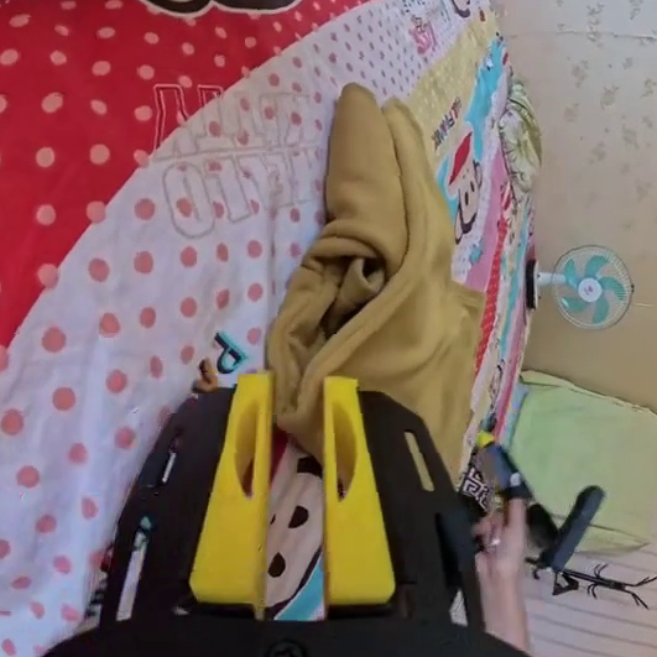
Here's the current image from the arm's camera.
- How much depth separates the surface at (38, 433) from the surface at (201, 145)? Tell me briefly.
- Something like 0.053m.
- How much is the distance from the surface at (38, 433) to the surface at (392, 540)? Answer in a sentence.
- My estimate is 0.112m.
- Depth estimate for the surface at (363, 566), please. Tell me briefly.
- 0.060m, roughly.
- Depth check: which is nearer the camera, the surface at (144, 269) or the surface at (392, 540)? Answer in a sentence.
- The surface at (392, 540) is closer.
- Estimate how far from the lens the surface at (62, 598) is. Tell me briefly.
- Estimated at 0.082m.
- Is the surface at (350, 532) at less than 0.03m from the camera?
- no
